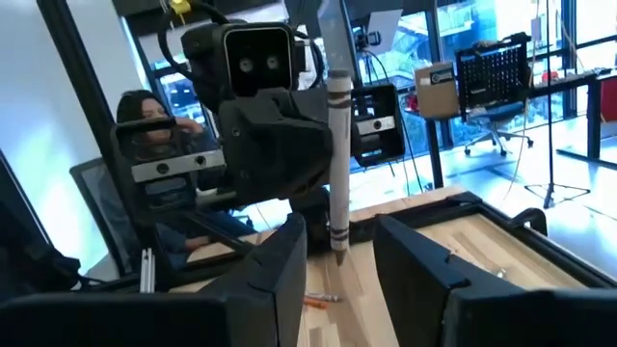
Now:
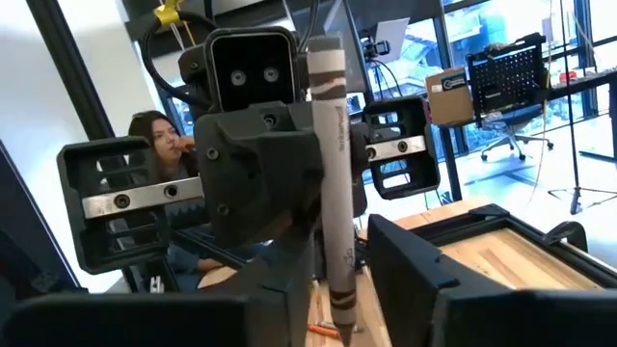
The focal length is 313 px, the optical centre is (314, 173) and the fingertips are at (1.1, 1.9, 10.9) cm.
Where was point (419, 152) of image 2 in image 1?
[390, 129]
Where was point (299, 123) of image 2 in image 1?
[305, 110]
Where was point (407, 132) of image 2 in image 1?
[380, 112]
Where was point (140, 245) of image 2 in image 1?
[174, 203]
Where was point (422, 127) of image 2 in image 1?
[393, 109]
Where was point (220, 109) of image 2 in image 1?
[231, 92]
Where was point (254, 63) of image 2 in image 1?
[258, 52]
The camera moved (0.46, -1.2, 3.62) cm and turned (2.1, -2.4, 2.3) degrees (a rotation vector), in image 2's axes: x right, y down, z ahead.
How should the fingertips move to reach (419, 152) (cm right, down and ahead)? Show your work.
In image 1: (390, 129)
Lens distortion: small, but the point shifts too little to triangulate reliably
Estimated depth ≈ 18.0 cm
Right of the camera = (x − centre x) × depth ÷ focal length = (419 − 314) × 18.0 ÷ 313 = 6.0 cm
Down from the camera = (y − centre y) × depth ÷ focal length = (152 − 173) × 18.0 ÷ 313 = -1.2 cm
Offset = (right, down, depth) − fingertips = (6.0, -1.2, 18.0) − (1.1, 1.9, 10.9) = (4.9, -3.1, 7.1) cm
Is that point where the fingertips would close? no
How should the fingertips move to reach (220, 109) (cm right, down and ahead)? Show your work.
In image 1: (231, 92)
Lens distortion: small
With the camera's turn undone = (231, 92) rotated by (-2.1, 2.4, -2.3) degrees = (243, 108)
Disparity in x = 243 − 220 = 23 px
Pixels from centre = 243 − 314 = -71 px
Depth = (focal length × move right − pixels from centre × move ahead) ÷ disparity = (313 × 0.46 − (-71) × 3.62) ÷ 23 = (143.98 − (-257.02)) ÷ 23 = 401 ÷ 23 = 17.4 cm
Right of the camera = (x − centre x) × depth ÷ focal length = (220 − 314) × 17.4 ÷ 313 = -5.2 cm
Down from the camera = (y − centre y) × depth ÷ focal length = (109 − 173) × 17.4 ÷ 313 = -3.6 cm
Offset = (right, down, depth) − fingertips = (-5.2, -3.6, 17.4) − (1.1, 1.9, 10.9) = (-6.3, -5.5, 6.5) cm
Is that point where the fingertips would close? no
